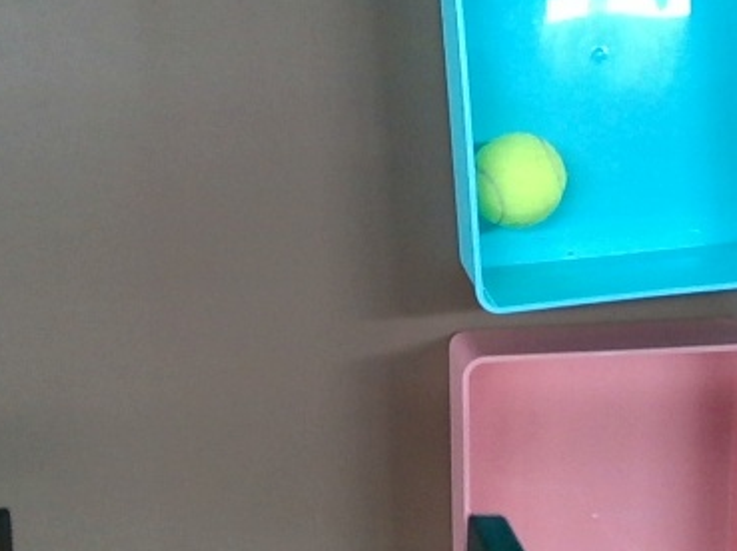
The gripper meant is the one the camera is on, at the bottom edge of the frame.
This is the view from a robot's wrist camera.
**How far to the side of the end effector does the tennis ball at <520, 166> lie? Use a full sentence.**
The horizontal offset in the image from the tool tip to the tennis ball at <520, 166> is 16.5 cm right.

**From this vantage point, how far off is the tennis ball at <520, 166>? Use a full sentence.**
In camera coordinates, the tennis ball at <520, 166> has a depth of 52.2 cm.

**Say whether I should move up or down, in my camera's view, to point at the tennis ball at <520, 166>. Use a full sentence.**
To line up on the tennis ball at <520, 166>, the camera view shows the gripper should go up.

